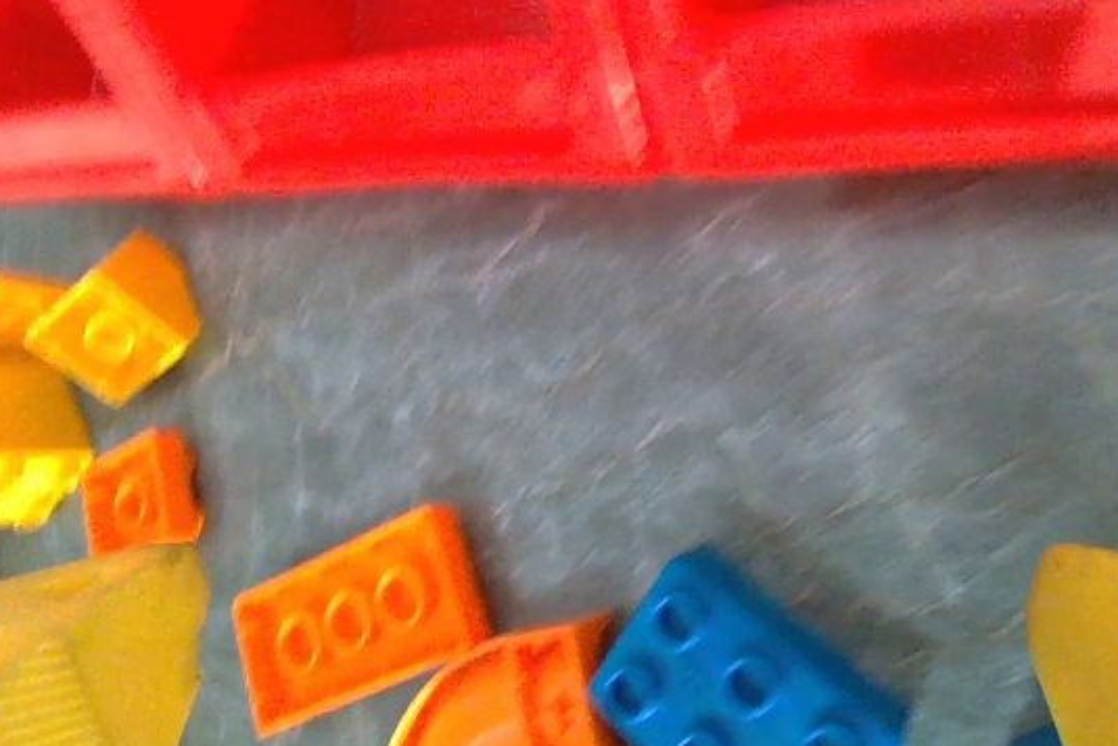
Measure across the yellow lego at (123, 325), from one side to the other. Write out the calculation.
True span ≈ 3.3 cm
Opposite edges: (81, 280), (166, 370)
Span in pixels = sqrt((166 - 81)^2 + (370 - 280)^2) = 124 px
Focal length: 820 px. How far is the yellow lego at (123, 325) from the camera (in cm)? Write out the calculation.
Distance = focal length * true span / span in pixels = 820 * 3.3 / 124 = 21.8 cm
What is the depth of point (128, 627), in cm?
7.9
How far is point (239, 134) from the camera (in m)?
0.191
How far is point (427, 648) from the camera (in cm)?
17.9
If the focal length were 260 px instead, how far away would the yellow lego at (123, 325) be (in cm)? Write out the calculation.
Distance = focal length * true span / span in pixels = 260 * 3.3 / 124 = 6.9 cm
